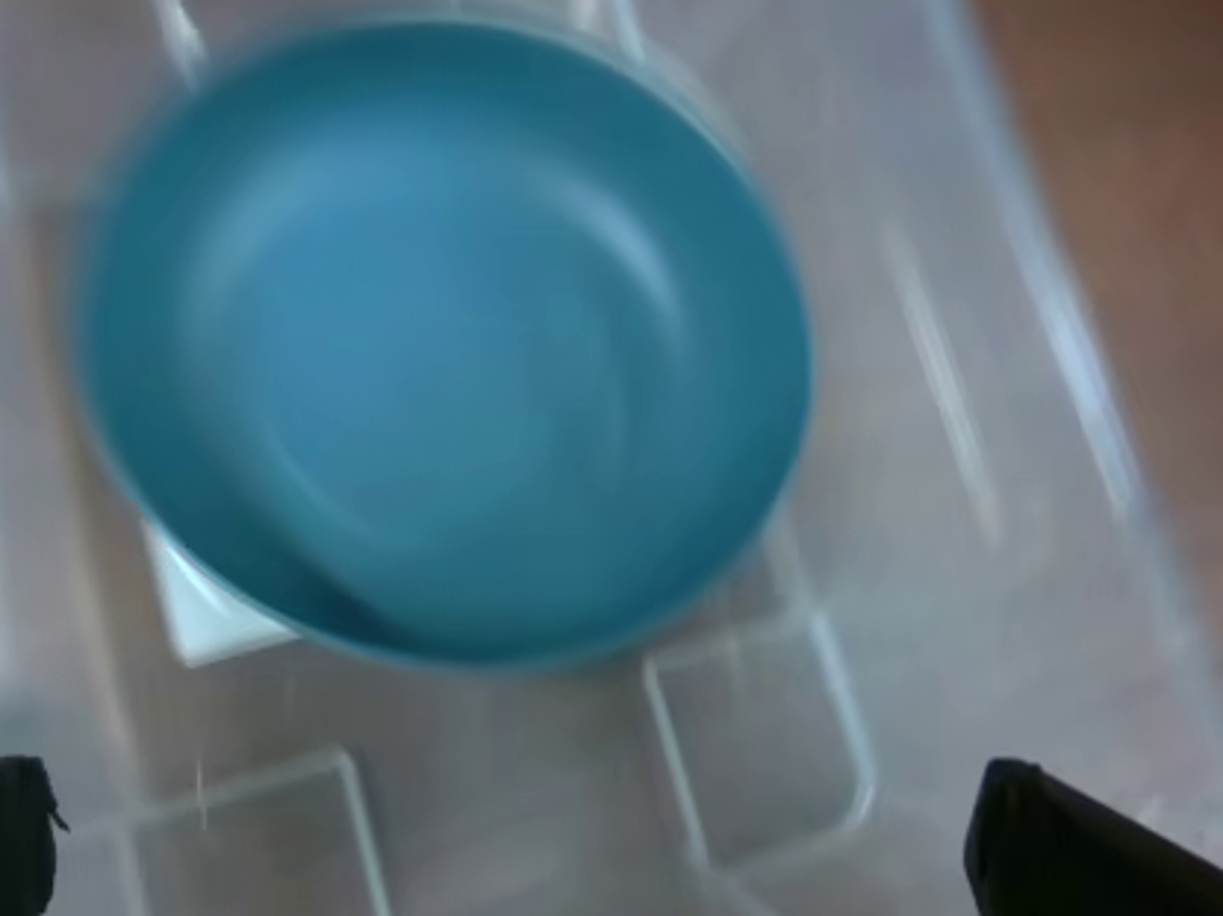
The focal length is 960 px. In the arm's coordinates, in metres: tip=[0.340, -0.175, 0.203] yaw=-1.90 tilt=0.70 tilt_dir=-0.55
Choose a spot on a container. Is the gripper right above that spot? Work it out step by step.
Container: at (664, 820)
Spot straight below the gripper: (389, 723)
Error right in the picture ~ 0.091 m
Error up in the picture ~ -0.030 m
Picture right, in the arm's axes = (cos(yaw), sin(yaw)) = (cos(-1.90), sin(-1.90)) = (-0.323, -0.946)
Picture up, in the arm's axes = (-sin(yaw), cos(yaw)) = (0.946, -0.323)
Move = error right * picture right + error up * picture up = 0.091 * (-0.323, -0.946) + (-0.030) * (0.946, -0.323) = (-0.058, -0.076) m
New position = tip + move = (0.340, -0.175) + (-0.058, -0.076) = (0.282, -0.251) m
Distance to move = sqrt((-0.058)**2 + (-0.076)**2) = 0.096 m
Lined up (within 0.02 m)? 0.096 >= 0.02, so no
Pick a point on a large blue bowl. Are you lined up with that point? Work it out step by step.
Large blue bowl: at (440, 331)
Spot straight below the gripper: (389, 723)
Error right in the picture ~ 0.010 m
Error up in the picture ~ 0.122 m
Picture right, in the arm's axes = (cos(yaw), sin(yaw)) = (cos(-1.90), sin(-1.90)) = (-0.323, -0.946)
Picture up, in the arm's axes = (-sin(yaw), cos(yaw)) = (0.946, -0.323)
Move = error right * picture right + error up * picture up = 0.010 * (-0.323, -0.946) + 0.122 * (0.946, -0.323) = (0.112, -0.049) m
New position = tip + move = (0.340, -0.175) + (0.112, -0.049) = (0.452, -0.224) m
Distance to move = sqrt(0.112**2 + (-0.049)**2) = 0.122 m
Lined up (within 0.02 m)? 0.122 >= 0.02, so no
